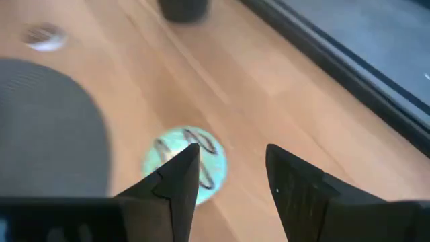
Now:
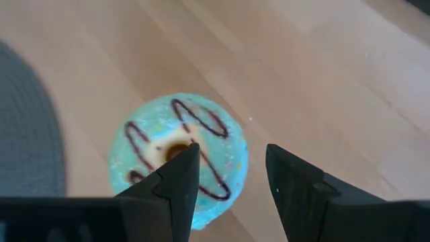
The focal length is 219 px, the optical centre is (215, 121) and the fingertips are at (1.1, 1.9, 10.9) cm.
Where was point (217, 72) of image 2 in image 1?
[213, 116]
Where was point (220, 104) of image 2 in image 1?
[213, 136]
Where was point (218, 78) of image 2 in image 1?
[214, 119]
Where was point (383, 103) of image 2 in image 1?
[317, 146]
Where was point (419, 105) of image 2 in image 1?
[340, 149]
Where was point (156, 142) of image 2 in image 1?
[174, 152]
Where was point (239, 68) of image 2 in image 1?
[228, 114]
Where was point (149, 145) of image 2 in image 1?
[169, 155]
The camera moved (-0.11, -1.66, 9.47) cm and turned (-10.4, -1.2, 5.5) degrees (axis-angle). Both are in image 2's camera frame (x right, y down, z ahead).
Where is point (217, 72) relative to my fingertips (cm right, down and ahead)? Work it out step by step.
Same point in image 1: (213, 116)
Lens distortion: small
With the camera's turn undone = (213, 116) rotated by (10.4, 1.2, -5.5) degrees = (215, 76)
Parallax in y = 76 - 72 = 4 px, too small to triangulate
Depth by eye ≈ 17.5 cm
Right of the camera = (x - centre x) × depth / focal length = (217 - 215) × 17.5 / 219 = 0.2 cm
Down from the camera = (y - centre y) × depth / focal length = (72 - 121) × 17.5 / 219 = -3.9 cm
Offset = (right, down, depth) - fingertips = (0.2, -3.9, 17.5) - (1.1, 1.9, 10.9) = (-0.9, -5.8, 6.6) cm
Would closing now pinch that exact spot? no
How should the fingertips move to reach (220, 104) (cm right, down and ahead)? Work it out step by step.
Same point in image 1: (213, 136)
Lens distortion: small
With the camera's turn undone = (213, 136) rotated by (10.4, 1.2, -5.5) degrees = (217, 96)
Parallax in y = 96 - 104 = -8 px, too small to triangulate
Depth by eye ≈ 16.5 cm
Right of the camera = (x - centre x) × depth / focal length = (220 - 215) × 16.5 / 219 = 0.4 cm
Down from the camera = (y - centre y) × depth / focal length = (104 - 121) × 16.5 / 219 = -1.3 cm
Offset = (right, down, depth) - fingertips = (0.4, -1.3, 16.5) - (1.1, 1.9, 10.9) = (-0.7, -3.2, 5.6) cm
Would closing now pinch that exact spot? no
